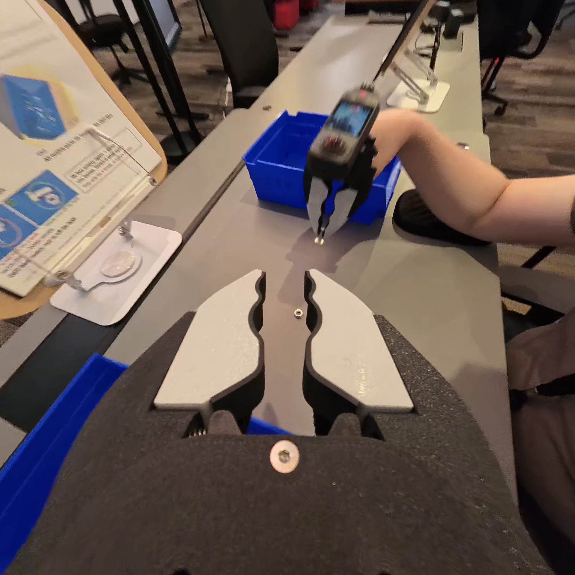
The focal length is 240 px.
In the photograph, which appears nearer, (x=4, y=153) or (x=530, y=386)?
(x=4, y=153)

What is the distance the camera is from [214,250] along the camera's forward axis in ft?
1.600

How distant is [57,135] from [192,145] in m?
1.947

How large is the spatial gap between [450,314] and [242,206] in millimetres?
459

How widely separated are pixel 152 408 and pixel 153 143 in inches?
18.78

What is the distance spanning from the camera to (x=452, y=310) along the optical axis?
389 mm

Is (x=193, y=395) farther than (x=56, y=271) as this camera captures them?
No

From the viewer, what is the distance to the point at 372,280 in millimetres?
427

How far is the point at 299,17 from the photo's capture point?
3.760 metres

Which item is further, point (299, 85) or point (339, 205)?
point (299, 85)

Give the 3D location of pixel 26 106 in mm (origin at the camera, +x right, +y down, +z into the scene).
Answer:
(-299, -207, 276)

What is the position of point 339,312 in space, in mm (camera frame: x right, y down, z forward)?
(20, 10, 96)

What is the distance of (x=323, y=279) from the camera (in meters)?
0.117

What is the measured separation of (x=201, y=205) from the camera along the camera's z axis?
56.2 cm

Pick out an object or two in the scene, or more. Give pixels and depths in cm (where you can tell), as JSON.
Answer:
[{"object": "blue bin", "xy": [280, 161]}, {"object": "grey table", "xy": [420, 295], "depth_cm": 40.6}, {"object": "bolt", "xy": [319, 240], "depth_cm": 40.7}, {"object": "nut", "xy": [297, 312], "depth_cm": 40.4}, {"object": "white stand", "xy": [118, 273], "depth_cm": 45.5}]

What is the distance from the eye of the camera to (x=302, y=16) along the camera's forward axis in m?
3.814

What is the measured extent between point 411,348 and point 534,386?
1.421 ft

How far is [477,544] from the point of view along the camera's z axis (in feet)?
0.129
